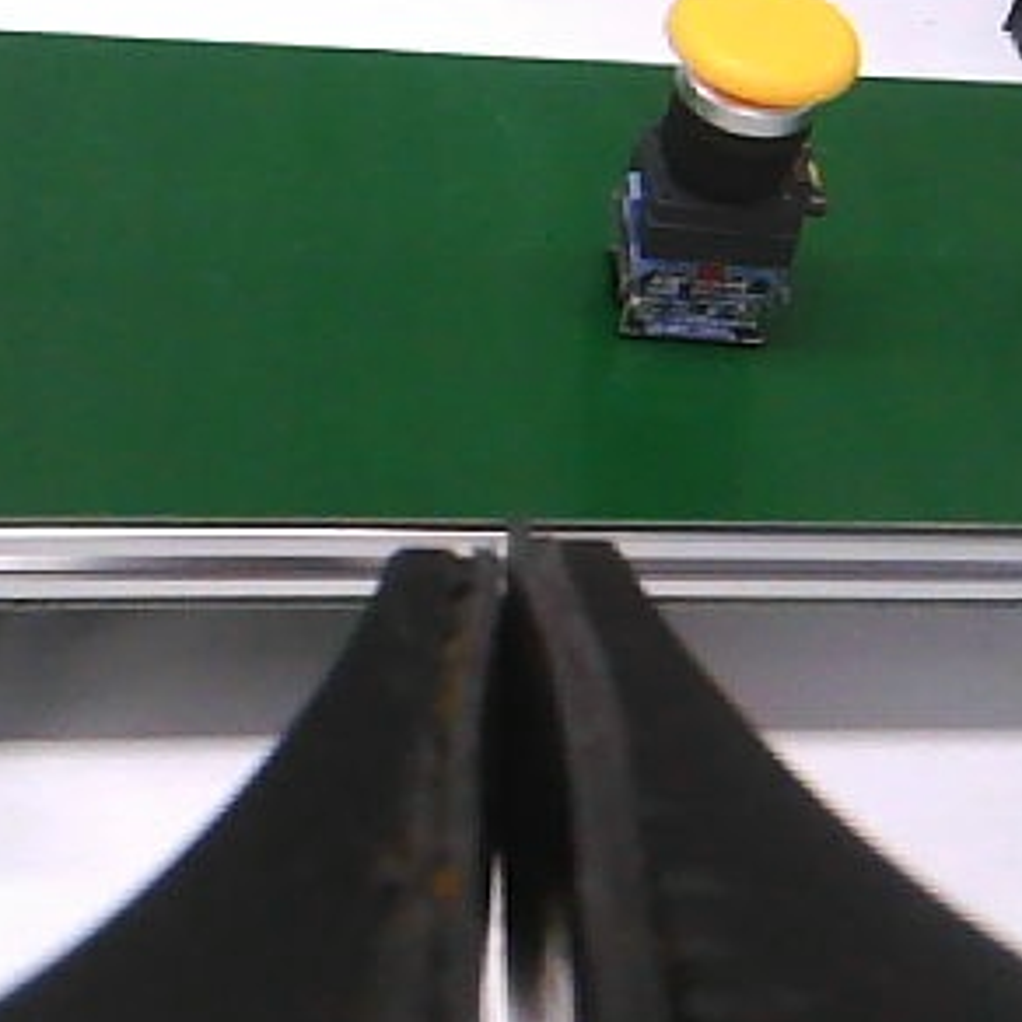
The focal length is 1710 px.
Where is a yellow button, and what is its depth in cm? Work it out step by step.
Location: (757, 40)
Edge pixels: (670, 42), (859, 42)
Apparent size = 859 - 670 = 189 px
True size ~ 3.6 cm
Distance from the camera = focal length * true size / apparent size = 1710 * 3.6 / 189 = 32.6 cm
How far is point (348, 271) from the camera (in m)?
0.373
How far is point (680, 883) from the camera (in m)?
0.074
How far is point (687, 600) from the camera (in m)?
0.350
